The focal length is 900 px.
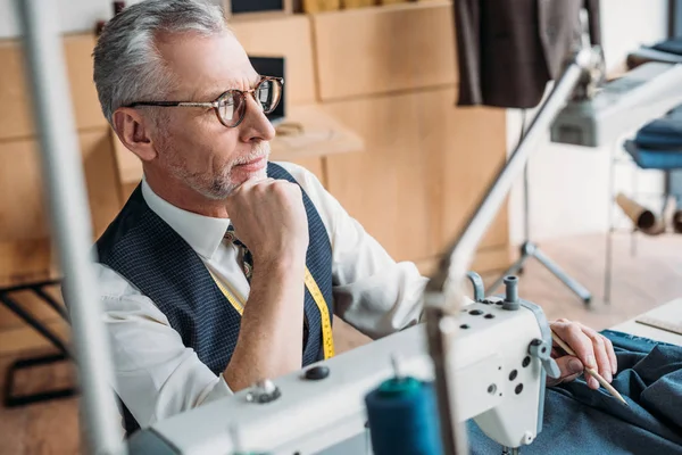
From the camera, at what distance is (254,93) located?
1523 mm

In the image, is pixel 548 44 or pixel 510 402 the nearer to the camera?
pixel 510 402

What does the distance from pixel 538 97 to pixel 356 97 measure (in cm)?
75

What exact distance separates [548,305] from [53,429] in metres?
1.95

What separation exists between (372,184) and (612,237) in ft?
4.37

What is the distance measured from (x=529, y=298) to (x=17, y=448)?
2.08 metres

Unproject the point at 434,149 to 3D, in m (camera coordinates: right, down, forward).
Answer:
(0.40, -0.34, 3.86)

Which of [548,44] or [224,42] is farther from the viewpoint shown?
[548,44]

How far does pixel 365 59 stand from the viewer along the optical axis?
364 centimetres

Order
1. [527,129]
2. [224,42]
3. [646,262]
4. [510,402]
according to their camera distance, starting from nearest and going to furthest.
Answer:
[527,129] → [510,402] → [224,42] → [646,262]

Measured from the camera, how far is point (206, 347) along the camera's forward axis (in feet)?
4.81

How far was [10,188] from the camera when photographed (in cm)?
347

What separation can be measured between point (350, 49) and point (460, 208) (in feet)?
2.92

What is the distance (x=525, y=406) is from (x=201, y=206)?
27.1 inches

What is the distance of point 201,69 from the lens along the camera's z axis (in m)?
1.51

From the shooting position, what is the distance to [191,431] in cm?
93

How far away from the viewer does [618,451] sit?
1233 millimetres

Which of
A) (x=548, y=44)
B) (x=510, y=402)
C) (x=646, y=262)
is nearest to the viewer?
(x=510, y=402)

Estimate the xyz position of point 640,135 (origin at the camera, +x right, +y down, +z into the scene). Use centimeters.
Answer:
(110, -34, 329)

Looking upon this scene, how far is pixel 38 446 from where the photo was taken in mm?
2982

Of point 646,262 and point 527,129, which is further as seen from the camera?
point 646,262

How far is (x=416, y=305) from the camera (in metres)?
1.67

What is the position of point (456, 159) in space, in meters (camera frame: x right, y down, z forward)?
(0.50, -0.29, 3.90)
